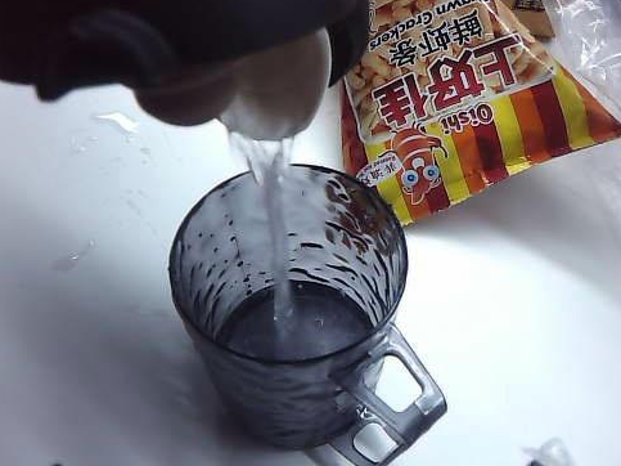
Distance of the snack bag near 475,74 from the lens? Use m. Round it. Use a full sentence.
The camera's distance to the snack bag near 475,74 comes out to 0.29 metres.
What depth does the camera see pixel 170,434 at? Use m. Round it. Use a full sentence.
The range from the camera to pixel 170,434 is 0.25 metres.
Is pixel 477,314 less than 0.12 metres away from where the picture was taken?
nope
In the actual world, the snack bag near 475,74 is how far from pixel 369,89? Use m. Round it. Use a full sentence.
The distance separating the snack bag near 475,74 and pixel 369,89 is roughly 0.06 metres.
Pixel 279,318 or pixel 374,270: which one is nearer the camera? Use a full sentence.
Checking pixel 279,318 against pixel 374,270, the one with less depth is pixel 374,270.
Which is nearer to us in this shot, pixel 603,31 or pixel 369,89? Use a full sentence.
Between pixel 603,31 and pixel 369,89, the one more in the foreground is pixel 603,31.
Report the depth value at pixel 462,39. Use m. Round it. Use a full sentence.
The camera's distance to pixel 462,39 comes out to 0.30 metres.
